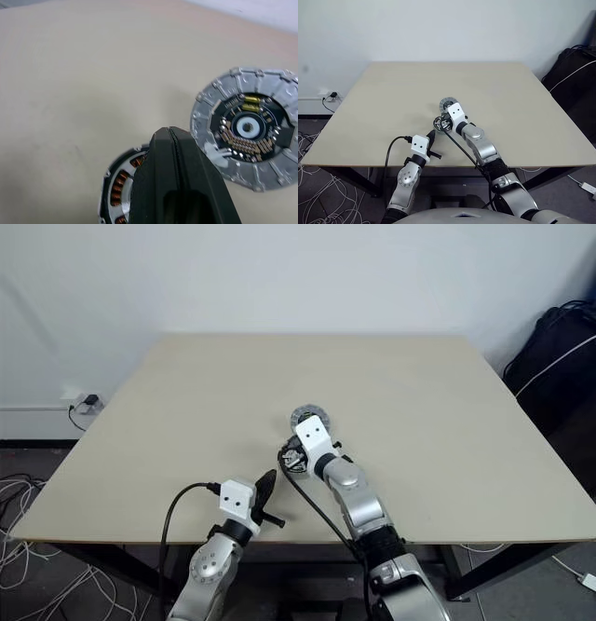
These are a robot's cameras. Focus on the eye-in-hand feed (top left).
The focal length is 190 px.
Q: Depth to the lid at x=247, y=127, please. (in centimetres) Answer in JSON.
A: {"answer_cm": 15}
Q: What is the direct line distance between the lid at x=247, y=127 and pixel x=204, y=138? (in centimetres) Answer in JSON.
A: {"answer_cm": 3}
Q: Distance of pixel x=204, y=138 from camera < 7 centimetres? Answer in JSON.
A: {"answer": false}
